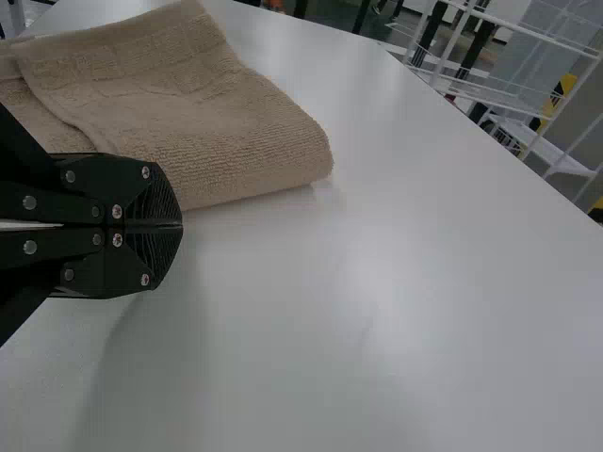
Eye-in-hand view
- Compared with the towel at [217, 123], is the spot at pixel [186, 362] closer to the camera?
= Yep.
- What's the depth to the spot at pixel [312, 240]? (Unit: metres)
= 0.252
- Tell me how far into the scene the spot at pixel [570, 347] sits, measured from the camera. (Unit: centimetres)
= 24.2
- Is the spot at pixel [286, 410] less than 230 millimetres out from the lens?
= Yep.
